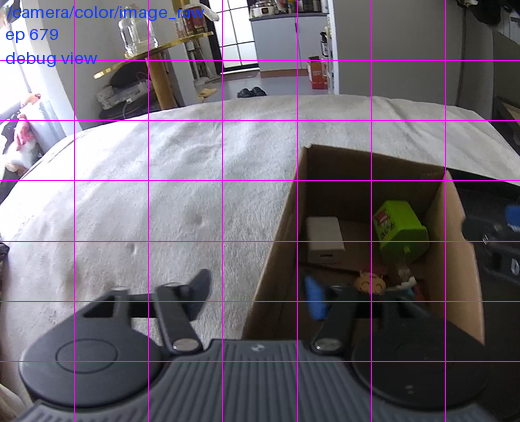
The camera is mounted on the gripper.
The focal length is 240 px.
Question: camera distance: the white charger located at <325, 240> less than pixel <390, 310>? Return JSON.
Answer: {"value": false}

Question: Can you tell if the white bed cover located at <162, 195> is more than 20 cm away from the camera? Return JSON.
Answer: {"value": true}

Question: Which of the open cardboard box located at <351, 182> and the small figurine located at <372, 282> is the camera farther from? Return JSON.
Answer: {"value": "open cardboard box"}

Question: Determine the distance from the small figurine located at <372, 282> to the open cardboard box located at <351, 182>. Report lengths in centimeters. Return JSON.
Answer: {"value_cm": 10.0}

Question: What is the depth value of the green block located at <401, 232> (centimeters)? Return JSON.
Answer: {"value_cm": 18.5}

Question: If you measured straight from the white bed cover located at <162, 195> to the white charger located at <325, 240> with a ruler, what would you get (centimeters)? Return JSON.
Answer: {"value_cm": 27.1}

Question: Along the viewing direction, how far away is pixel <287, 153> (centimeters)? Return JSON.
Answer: {"value_cm": 40.8}

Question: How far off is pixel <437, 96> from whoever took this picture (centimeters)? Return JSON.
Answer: {"value_cm": 113.3}

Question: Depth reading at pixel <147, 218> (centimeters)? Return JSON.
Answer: {"value_cm": 33.9}

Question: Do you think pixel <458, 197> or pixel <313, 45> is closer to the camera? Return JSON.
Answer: {"value": "pixel <458, 197>"}

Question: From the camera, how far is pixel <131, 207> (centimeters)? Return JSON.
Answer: {"value_cm": 36.9}

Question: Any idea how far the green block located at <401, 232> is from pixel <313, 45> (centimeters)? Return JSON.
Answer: {"value_cm": 261.6}

